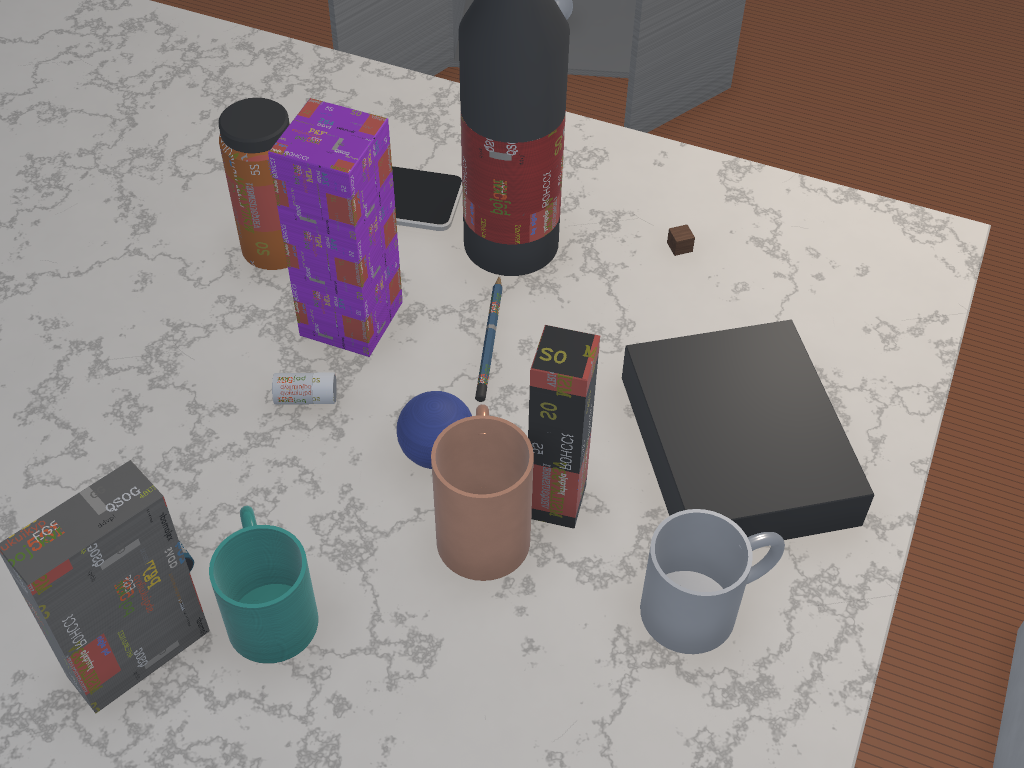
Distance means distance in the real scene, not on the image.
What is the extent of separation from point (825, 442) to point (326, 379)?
1.318 ft

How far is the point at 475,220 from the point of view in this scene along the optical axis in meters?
1.15

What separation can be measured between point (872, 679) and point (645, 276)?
16.56 inches

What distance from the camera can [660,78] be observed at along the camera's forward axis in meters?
2.23

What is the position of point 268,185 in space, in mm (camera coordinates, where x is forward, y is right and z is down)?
(1100, -205, -167)

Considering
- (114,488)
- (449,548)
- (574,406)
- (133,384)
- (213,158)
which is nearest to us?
(114,488)

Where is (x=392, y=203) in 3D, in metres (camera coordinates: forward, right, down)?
(1.063, -0.097, -0.147)

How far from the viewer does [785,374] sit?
1055 millimetres

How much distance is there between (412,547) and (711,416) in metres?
0.26

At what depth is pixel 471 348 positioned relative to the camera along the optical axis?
3.698 feet

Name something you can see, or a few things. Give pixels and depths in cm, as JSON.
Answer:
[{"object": "mug", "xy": [485, 520], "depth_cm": 91.8}]

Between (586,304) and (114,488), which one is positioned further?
(586,304)

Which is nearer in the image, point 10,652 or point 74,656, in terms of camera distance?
point 74,656

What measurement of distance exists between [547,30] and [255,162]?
0.27 metres

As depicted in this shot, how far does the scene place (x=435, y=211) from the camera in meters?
1.22

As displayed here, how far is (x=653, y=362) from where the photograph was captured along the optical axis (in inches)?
41.79

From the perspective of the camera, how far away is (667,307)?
1.16 m

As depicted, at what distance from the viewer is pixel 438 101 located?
134.0 centimetres
